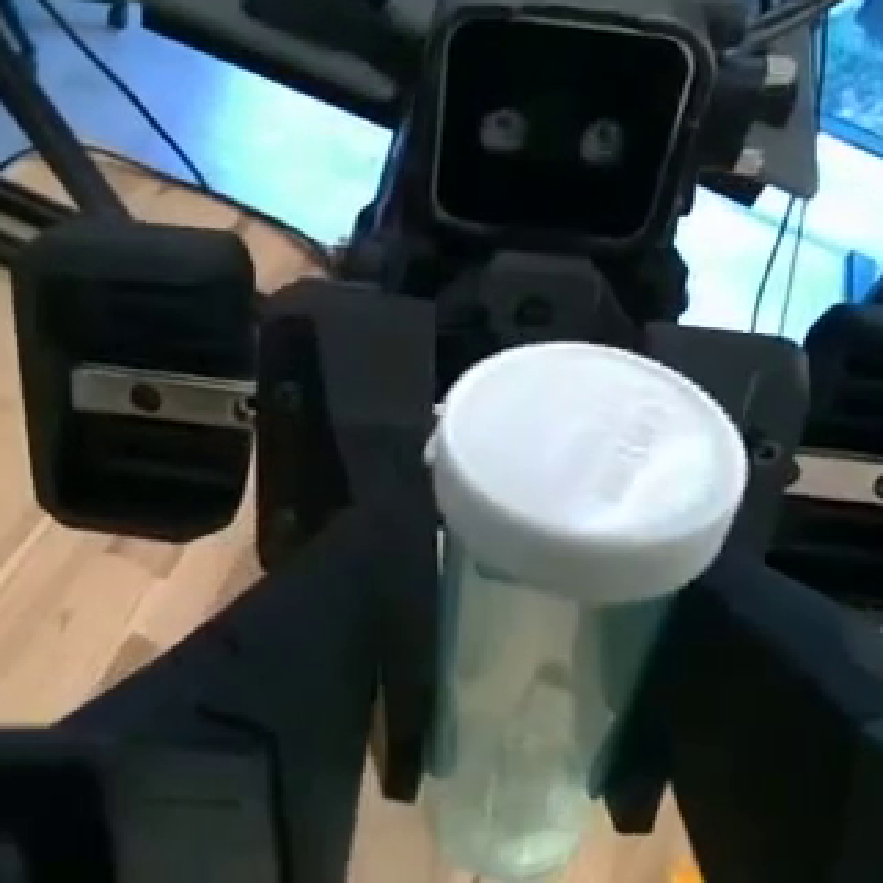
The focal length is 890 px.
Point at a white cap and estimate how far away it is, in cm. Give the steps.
Location: (587, 458)
Edge pixels: (439, 422), (732, 519)
Span in the image = sqrt((732 - 439)^2 + (519 - 422)^2) = 309 px
Actual span: about 2.5 cm
Distance = focal length * actual span / span in the image = 890 * 2.5 / 309 = 7.2 cm
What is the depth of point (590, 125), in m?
0.170
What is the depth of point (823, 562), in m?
0.177
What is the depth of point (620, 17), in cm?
15.6
